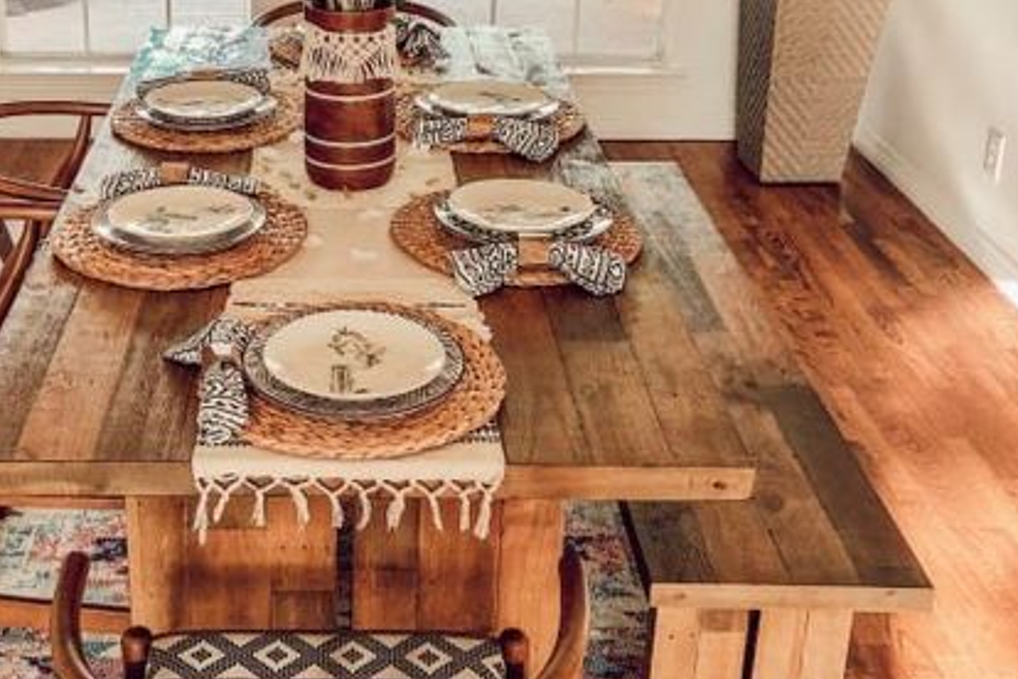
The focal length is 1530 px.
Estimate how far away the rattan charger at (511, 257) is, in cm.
228.0
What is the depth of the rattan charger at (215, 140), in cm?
274.6
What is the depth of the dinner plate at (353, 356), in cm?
184.7
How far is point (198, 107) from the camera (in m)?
2.845
